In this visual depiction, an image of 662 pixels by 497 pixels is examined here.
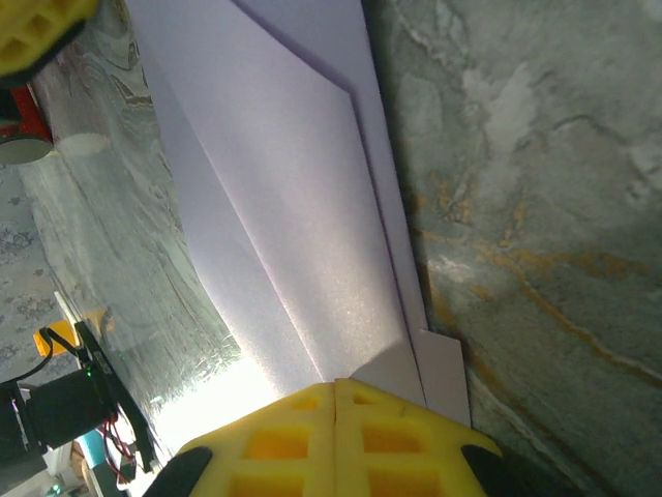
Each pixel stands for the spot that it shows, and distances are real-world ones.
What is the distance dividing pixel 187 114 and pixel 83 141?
14.1 cm

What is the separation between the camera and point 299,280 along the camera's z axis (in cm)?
9.5

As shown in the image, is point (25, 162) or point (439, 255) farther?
point (25, 162)

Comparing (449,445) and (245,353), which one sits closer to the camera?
(449,445)

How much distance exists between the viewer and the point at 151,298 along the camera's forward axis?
0.20m

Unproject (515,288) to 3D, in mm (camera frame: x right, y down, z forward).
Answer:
(25, 5, 55)

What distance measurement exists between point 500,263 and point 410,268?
0.051 ft

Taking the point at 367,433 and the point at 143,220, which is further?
the point at 143,220

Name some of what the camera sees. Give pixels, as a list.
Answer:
- red cylinder [26, 120]

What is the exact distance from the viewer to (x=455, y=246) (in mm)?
61

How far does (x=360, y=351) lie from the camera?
0.277 ft

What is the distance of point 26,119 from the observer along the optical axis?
0.881 ft

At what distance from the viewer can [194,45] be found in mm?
97

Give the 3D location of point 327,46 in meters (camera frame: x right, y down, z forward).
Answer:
(-0.001, -0.034, 0.066)

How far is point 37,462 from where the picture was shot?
36.2cm

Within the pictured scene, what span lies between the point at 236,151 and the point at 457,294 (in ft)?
0.21

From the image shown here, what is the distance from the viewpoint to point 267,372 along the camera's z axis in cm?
12.4

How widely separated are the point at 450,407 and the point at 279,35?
0.07 m
